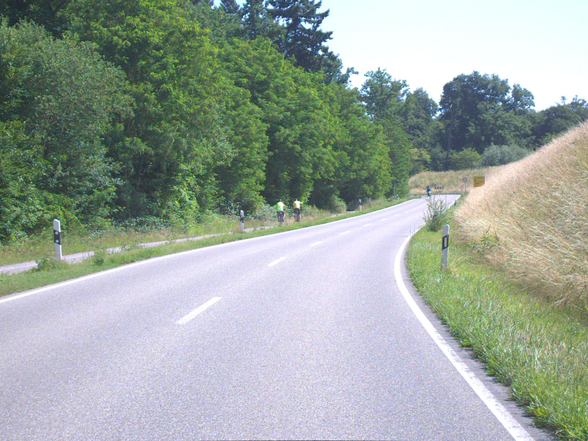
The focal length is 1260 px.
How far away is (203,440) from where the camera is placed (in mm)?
8026

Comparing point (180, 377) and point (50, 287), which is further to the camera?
point (50, 287)

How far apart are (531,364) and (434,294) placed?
8988mm

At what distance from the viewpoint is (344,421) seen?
8.69 metres

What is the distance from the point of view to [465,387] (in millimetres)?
10497

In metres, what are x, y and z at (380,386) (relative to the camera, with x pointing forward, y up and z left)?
(10.24, -1.34, -0.70)

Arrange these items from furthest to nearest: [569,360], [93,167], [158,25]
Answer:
[158,25] → [93,167] → [569,360]

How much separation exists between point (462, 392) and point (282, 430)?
2081 millimetres

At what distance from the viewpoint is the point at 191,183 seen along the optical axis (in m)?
64.0

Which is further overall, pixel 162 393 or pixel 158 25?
pixel 158 25

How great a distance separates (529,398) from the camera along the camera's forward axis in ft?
31.2

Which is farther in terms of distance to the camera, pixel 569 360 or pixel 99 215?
pixel 99 215

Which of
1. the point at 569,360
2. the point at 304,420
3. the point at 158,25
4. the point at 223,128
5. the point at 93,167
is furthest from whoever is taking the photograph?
the point at 223,128

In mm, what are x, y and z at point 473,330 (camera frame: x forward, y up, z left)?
(13644, -1186, -1939)

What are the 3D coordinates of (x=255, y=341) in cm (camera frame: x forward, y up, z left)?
(1337, -127, 40)

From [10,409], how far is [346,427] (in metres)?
2.44

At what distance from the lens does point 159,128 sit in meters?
58.0

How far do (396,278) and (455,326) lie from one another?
9.04m

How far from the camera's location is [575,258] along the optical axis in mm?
19457

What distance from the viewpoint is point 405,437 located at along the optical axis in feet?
26.8

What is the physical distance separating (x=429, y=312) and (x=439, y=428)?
28.2 ft

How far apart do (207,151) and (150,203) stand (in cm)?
357

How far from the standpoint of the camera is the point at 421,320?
15957 mm
